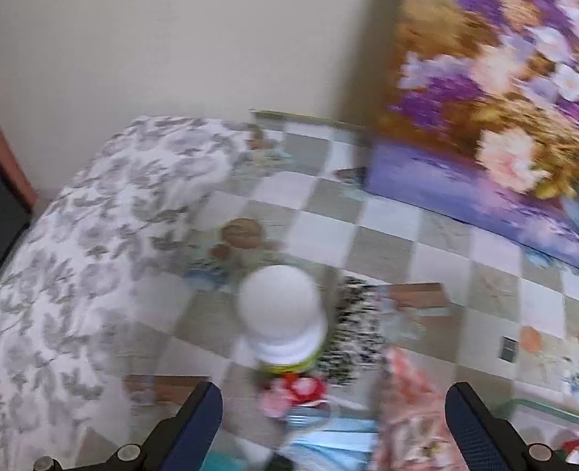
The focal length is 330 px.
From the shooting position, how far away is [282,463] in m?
0.215

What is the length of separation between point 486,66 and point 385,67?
15.1 cm

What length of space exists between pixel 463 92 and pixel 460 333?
246 mm

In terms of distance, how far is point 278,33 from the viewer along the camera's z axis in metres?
0.396

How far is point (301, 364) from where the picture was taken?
0.730ft

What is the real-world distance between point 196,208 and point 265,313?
241 mm

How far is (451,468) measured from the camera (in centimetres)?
16.1

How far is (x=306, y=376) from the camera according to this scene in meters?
0.232

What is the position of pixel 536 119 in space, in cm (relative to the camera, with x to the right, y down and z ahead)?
(24.6, -13.7, 25.3)

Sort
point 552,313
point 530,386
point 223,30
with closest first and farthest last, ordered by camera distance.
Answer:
point 530,386
point 552,313
point 223,30

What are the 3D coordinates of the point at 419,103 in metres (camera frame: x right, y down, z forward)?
(0.130, -0.145, 0.305)

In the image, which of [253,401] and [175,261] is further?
[175,261]

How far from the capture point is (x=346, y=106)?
0.448m

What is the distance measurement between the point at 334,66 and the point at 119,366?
44.4cm

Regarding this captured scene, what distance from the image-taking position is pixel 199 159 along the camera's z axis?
457 mm

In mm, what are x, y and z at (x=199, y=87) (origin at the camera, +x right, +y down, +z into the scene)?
(-158, -259, 506)

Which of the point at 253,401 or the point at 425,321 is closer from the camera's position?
the point at 253,401

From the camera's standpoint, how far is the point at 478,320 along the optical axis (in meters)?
0.275

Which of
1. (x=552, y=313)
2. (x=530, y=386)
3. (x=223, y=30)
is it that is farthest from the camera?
(x=223, y=30)

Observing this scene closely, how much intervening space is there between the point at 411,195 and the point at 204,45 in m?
0.387

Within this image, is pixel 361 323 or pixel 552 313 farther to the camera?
pixel 552 313

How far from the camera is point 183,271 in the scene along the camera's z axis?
13.33 inches

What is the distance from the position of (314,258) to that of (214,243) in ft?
0.374
